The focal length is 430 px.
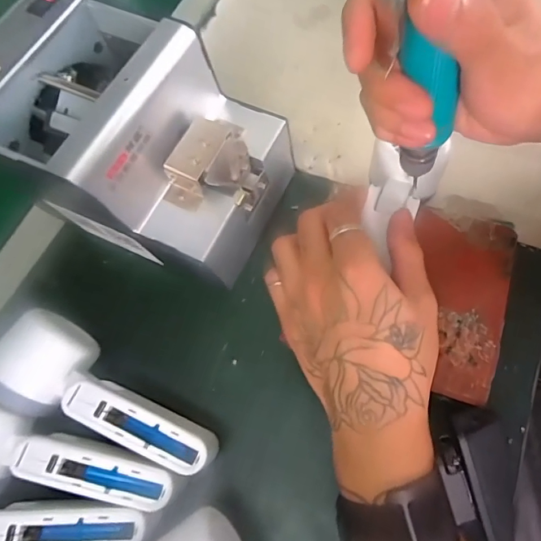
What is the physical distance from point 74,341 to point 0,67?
0.593 feet

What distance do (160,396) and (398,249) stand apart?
20.9cm

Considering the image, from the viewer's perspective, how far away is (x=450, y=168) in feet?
1.14

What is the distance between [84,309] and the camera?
37.4 cm

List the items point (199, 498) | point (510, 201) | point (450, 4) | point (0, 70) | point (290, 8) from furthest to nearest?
1. point (290, 8)
2. point (510, 201)
3. point (199, 498)
4. point (0, 70)
5. point (450, 4)

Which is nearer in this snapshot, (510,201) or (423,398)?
(423,398)

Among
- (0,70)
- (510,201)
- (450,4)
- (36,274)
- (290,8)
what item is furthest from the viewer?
(290,8)

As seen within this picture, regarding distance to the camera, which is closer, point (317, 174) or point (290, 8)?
point (317, 174)

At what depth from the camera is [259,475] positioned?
12.57 inches

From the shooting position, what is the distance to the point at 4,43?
0.28 meters

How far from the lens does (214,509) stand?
12.02 inches

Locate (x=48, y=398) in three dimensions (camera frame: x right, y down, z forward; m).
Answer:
(-0.143, 0.082, 0.327)

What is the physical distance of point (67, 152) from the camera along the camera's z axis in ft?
0.82

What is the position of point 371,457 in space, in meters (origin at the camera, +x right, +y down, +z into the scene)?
(0.056, 0.097, 0.237)

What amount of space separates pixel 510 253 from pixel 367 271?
129 mm

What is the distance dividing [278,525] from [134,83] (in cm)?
29.3

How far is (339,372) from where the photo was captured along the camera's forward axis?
248mm

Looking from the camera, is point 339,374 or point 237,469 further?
point 237,469

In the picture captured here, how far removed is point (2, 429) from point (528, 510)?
44.5cm

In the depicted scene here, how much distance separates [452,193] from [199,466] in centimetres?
27.8

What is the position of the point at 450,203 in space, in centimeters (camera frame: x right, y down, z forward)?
(15.7, -5.9, 34.9)

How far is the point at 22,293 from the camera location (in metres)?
0.38

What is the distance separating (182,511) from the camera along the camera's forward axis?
0.988 feet
